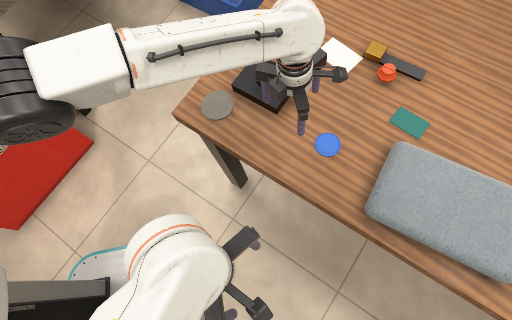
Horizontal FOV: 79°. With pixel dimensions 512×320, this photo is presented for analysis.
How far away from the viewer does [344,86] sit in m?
0.914

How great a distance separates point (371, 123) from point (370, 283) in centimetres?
89.4

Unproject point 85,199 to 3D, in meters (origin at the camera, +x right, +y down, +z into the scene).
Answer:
(-0.945, 0.219, 1.738)

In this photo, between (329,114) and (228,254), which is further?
(329,114)

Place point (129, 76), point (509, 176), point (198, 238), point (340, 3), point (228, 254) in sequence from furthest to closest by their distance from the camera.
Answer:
1. point (340, 3)
2. point (509, 176)
3. point (228, 254)
4. point (129, 76)
5. point (198, 238)

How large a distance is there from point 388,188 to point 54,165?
5.572 ft

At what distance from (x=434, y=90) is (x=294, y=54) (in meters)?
0.591

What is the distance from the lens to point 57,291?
102.3 cm

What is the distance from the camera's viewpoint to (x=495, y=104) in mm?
842

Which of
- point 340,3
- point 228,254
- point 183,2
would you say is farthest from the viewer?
point 183,2

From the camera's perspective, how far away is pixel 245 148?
88.1 centimetres

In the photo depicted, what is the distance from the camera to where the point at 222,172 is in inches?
66.96

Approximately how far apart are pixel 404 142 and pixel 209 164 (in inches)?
44.48

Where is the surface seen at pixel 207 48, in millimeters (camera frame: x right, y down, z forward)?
(-63, -145, 407)

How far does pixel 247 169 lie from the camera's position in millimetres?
1690

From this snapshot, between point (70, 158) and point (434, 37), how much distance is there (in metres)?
1.817

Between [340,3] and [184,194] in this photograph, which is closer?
[340,3]

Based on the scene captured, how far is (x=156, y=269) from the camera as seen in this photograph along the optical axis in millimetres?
261

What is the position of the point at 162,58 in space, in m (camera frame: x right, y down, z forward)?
(-0.112, -0.122, 0.377)

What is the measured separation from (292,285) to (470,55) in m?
1.140

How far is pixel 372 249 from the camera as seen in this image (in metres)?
1.478

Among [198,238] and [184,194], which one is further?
[184,194]

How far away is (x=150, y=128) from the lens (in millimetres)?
1850
